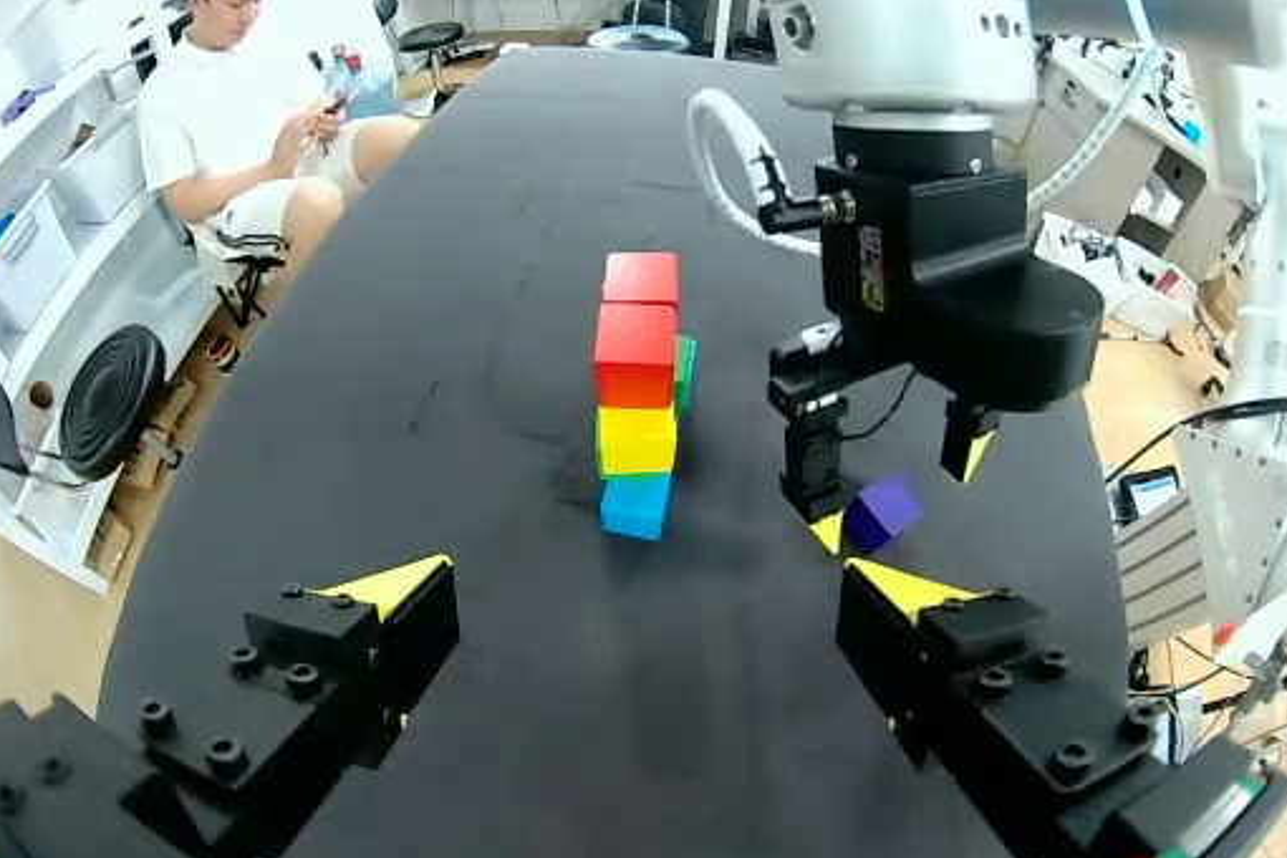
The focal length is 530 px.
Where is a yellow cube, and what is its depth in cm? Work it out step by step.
Pixel: (634, 435)
Endpoints: (599, 441), (675, 441)
Apparent size = 675 − 599 = 76 px
Real size ≈ 3.1 cm
Distance = focal length × real size ÷ apparent size = 530 × 3.1 ÷ 76 = 21.6 cm
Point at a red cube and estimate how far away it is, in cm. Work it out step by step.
Pixel: (634, 349)
Endpoints: (634, 306), (634, 407)
Apparent size = 407 − 306 = 101 px
Real size ≈ 4.0 cm
Distance = focal length × real size ÷ apparent size = 530 × 4.0 ÷ 101 = 21.0 cm
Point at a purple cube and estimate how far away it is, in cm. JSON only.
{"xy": [887, 511], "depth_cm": 25.4}
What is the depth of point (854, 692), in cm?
22.3
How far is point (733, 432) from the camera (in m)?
0.317
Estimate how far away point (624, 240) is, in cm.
41.9
